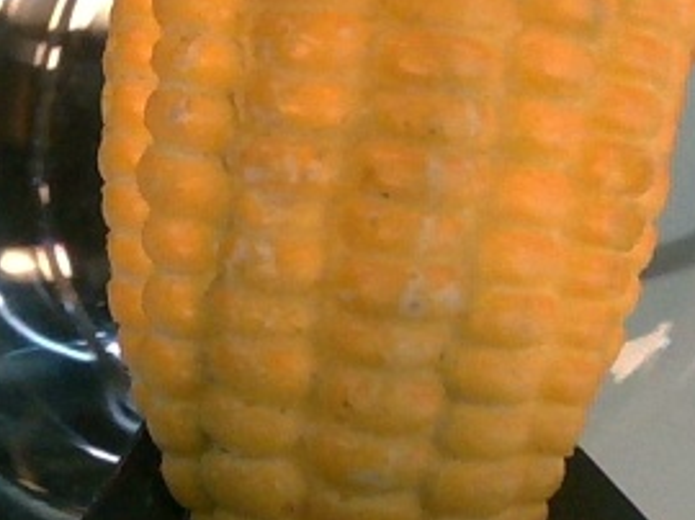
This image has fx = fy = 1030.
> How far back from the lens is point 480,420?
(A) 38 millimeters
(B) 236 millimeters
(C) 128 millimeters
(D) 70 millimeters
D
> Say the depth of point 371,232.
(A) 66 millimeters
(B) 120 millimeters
A
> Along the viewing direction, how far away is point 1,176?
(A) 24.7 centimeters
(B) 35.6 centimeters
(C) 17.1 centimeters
B
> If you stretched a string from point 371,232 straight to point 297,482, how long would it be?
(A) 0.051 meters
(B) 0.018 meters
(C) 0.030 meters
B
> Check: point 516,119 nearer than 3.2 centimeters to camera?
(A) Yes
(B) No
B
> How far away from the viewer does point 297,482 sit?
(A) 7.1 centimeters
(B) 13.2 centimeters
A
